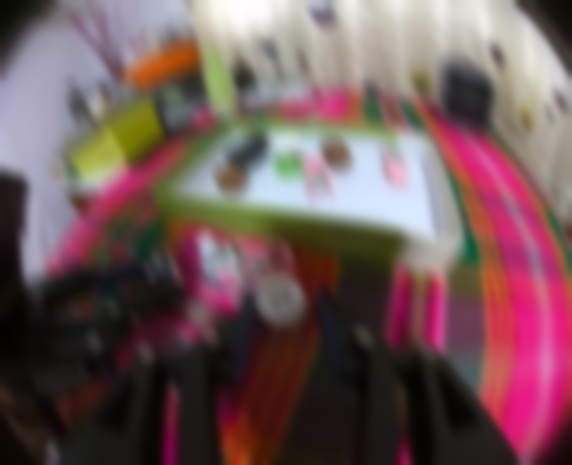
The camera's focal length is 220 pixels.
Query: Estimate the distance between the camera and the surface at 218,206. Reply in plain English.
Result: Seen from the camera, the surface at 218,206 lies at a depth of 146 mm.
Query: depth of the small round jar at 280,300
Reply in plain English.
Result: The distance from the camera to the small round jar at 280,300 is 112 mm.
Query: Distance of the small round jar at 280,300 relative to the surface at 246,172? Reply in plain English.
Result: The 3D distance between the surface at 246,172 and the small round jar at 280,300 comes to 155 mm.
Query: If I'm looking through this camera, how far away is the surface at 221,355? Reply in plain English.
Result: By my estimate, the surface at 221,355 is 71 mm from the camera.
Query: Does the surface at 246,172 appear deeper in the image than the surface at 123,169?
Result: Nope.
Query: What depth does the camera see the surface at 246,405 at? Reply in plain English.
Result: From the viewpoint of this photo, the surface at 246,405 is 92 mm away.
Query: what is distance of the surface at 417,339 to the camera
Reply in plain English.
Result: From the viewpoint of this photo, the surface at 417,339 is 100 mm away.
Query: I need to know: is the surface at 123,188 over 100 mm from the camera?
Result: Yep.
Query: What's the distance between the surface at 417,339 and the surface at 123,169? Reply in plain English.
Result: A straight line from the surface at 417,339 to the surface at 123,169 would be 513 mm long.
